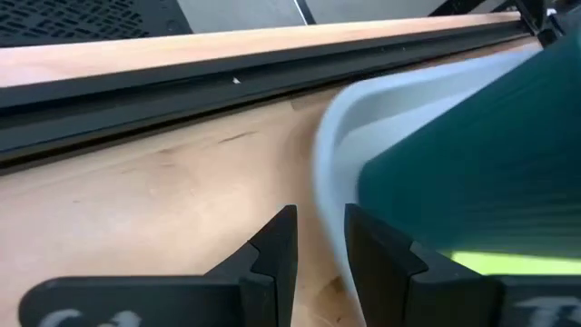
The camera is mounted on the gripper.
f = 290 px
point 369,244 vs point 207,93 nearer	point 369,244
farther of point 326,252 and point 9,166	point 326,252
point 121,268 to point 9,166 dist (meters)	0.052
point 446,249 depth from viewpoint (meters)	0.120
